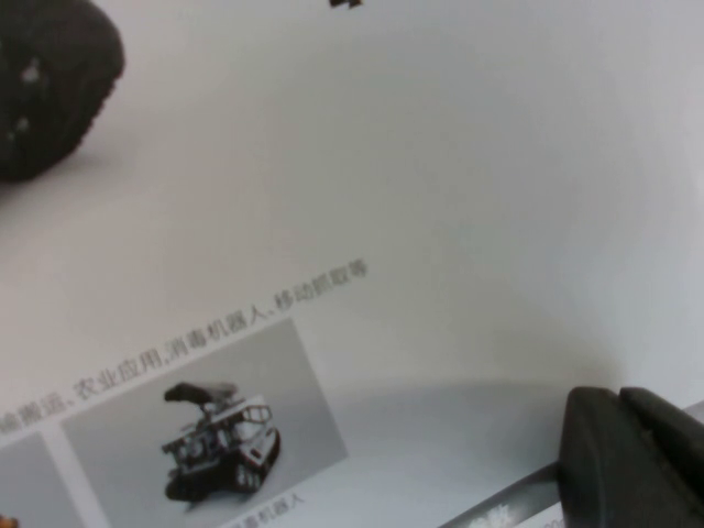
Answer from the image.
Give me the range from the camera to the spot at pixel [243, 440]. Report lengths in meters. Approximately 0.108 meters.
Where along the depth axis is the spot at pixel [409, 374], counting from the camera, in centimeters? 11.4 centimeters or so.
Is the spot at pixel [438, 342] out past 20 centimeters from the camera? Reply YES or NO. NO
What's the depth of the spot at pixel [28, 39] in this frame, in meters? Estimated at 0.088 meters.
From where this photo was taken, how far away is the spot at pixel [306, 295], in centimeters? Around 10.9 centimeters.
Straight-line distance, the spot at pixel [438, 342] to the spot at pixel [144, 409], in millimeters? About 49 millimeters.
